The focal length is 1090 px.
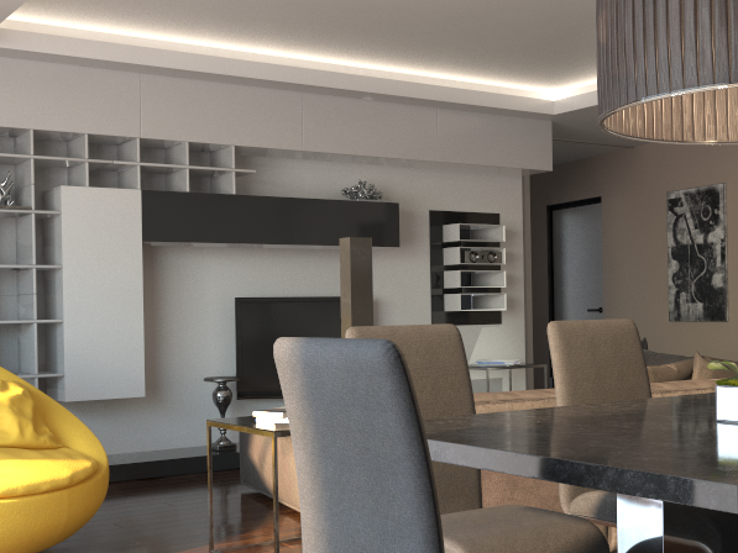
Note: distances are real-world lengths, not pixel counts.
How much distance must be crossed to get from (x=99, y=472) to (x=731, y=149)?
20.4ft

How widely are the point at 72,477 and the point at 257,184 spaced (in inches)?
142

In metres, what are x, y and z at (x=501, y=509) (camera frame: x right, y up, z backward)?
(0.34, -0.60, -2.76)

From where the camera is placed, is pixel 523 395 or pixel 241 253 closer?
pixel 523 395

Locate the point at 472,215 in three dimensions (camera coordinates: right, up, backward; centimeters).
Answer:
(83, 49, -869)

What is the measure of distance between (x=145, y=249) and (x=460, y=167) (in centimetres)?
255

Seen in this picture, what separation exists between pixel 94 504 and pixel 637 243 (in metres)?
6.72

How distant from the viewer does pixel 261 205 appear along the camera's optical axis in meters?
7.26

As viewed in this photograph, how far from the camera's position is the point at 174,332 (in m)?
7.32

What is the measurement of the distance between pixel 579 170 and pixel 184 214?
524 centimetres

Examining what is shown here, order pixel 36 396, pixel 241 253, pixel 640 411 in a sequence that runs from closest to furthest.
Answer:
pixel 640 411, pixel 36 396, pixel 241 253

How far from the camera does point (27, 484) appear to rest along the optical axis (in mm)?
4195

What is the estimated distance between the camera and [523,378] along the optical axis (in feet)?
29.3

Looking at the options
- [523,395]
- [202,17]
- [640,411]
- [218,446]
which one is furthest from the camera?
[218,446]

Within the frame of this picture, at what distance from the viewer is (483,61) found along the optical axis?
24.3ft

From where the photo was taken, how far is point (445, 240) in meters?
8.50

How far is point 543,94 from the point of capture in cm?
851

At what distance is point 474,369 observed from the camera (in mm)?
8228

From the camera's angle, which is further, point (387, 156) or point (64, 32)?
point (387, 156)

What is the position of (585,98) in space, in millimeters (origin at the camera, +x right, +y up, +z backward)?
(1629, 1341, -8129)

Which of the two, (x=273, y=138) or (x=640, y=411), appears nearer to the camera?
(x=640, y=411)

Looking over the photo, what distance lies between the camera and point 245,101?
7.23m

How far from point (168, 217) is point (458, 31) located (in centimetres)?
213
